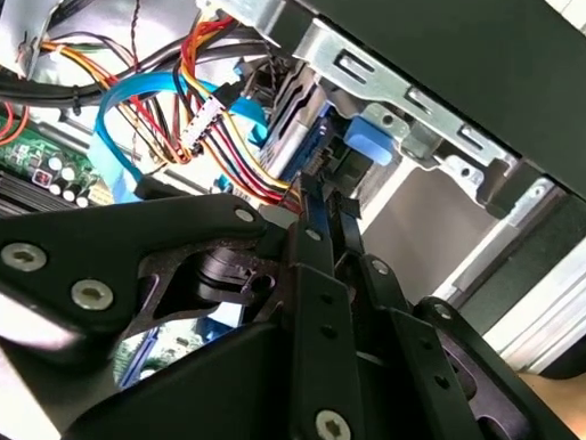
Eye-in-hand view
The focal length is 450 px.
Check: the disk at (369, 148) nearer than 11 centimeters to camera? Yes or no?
no
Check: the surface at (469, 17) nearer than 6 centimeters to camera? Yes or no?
no
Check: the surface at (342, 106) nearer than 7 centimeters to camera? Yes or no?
no
